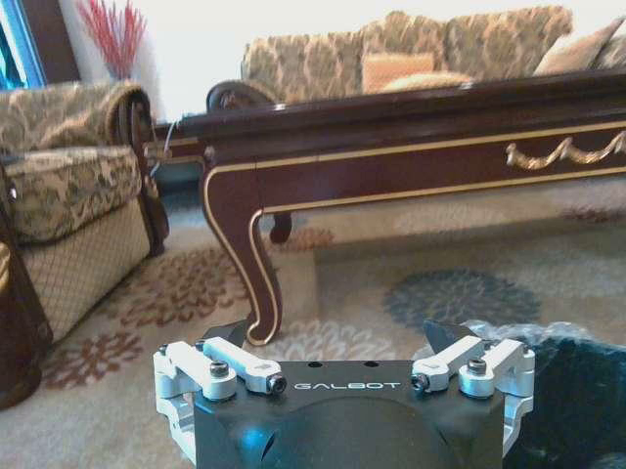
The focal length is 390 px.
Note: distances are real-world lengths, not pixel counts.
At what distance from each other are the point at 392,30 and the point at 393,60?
21.1 cm

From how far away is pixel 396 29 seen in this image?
7.831 ft

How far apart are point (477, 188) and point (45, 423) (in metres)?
0.957

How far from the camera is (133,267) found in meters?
1.331

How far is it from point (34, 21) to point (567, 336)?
9.871 ft

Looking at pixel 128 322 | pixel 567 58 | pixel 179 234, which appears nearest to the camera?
pixel 128 322

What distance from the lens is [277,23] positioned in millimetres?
2579

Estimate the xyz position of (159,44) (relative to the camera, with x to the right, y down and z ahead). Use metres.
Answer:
(-1.051, -1.326, 2.587)

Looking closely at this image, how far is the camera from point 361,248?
1404 millimetres

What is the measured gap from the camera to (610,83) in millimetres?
706

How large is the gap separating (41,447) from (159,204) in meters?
1.033

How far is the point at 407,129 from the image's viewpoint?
2.417 ft

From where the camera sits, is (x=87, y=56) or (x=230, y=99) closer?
(x=230, y=99)

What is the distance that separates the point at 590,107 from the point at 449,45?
6.393ft

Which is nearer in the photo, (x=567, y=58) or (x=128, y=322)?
(x=128, y=322)

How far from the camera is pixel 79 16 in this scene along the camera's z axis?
252.5 centimetres

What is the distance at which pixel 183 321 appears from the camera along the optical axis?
103.1cm

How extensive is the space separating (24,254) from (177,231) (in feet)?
3.441

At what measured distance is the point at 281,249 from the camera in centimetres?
148.2

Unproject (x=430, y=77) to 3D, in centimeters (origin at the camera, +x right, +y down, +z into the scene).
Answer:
(58.8, -82.6, 195.0)

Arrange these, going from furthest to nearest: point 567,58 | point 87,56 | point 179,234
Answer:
point 87,56
point 567,58
point 179,234

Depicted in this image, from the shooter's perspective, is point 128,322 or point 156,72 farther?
point 156,72

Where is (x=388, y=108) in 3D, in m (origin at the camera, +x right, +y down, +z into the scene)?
(0.135, -0.241, 0.708)
